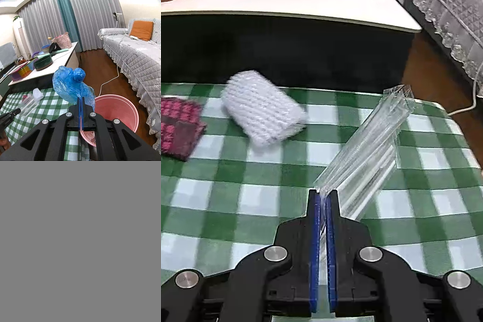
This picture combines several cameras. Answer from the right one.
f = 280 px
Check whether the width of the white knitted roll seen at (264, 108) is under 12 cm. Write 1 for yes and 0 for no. 1
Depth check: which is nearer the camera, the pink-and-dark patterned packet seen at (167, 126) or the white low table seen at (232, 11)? The pink-and-dark patterned packet
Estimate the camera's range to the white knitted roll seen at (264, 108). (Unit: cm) Roughly 26.9 cm
